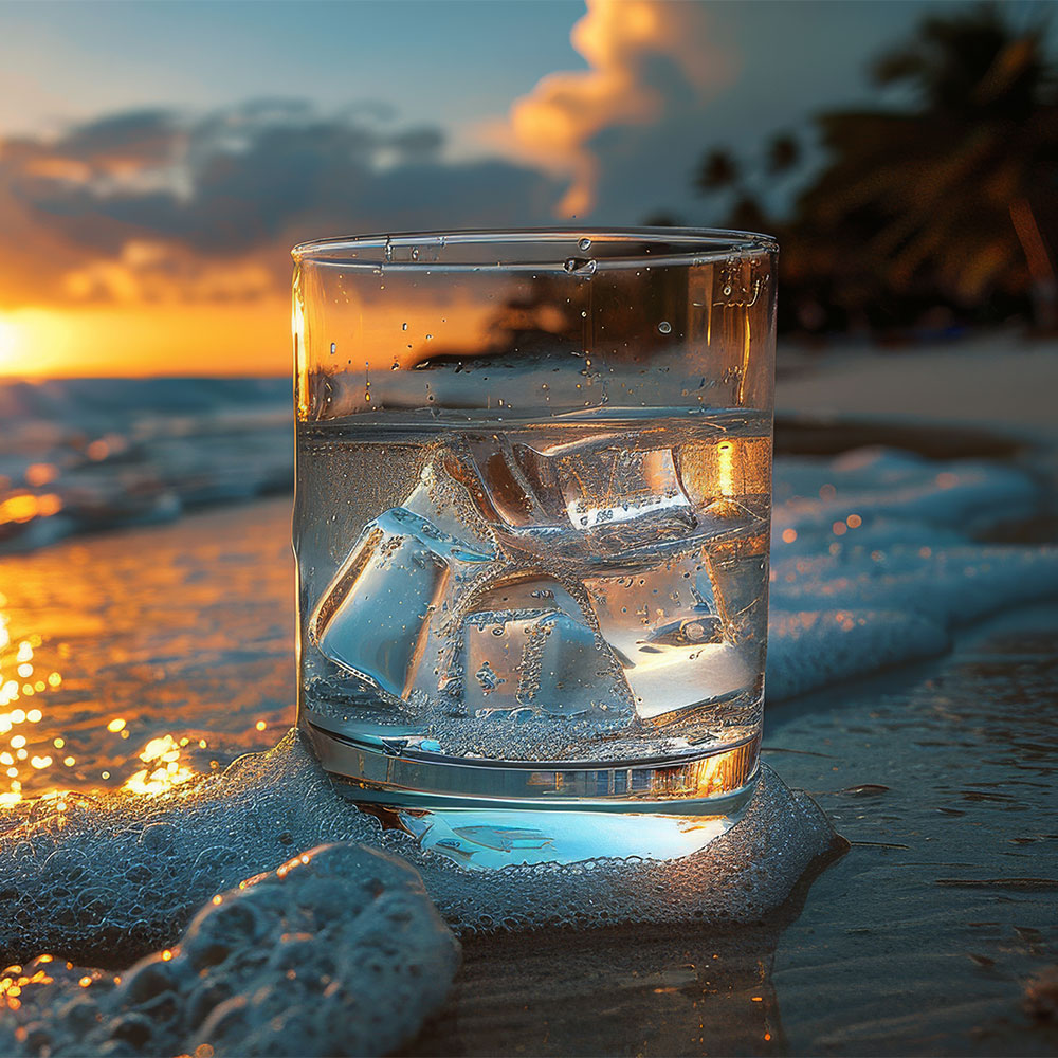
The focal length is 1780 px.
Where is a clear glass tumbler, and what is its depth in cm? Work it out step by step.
Pixel: (534, 516)
Edges: (534, 233), (539, 821)
Size in pixels = √((539 - 534)² + (821 - 233)²) = 588 px
True size ≈ 10.1 cm
Depth = focal length × true size / size in pixels = 1780 × 10.1 / 588 = 30.6 cm
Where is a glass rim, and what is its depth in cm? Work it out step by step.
Pixel: (561, 239)
Edges: (290, 252), (777, 243)
Size in pixels = √((777 - 290)² + (252 - 243)²) = 487 px
True size ≈ 8.3 cm
Depth = focal length × true size / size in pixels = 1780 × 8.3 / 487 = 30.3 cm
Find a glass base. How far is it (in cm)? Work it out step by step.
Pixel: (544, 801)
Edges: (338, 788), (744, 810)
Size in pixels = √((744 - 338)² + (810 - 788)²) = 407 px
True size ≈ 6.9 cm
Depth = focal length × true size / size in pixels = 1780 × 6.9 / 407 = 30.2 cm
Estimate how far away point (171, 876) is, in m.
0.311
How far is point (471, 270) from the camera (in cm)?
30.0
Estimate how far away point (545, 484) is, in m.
0.307
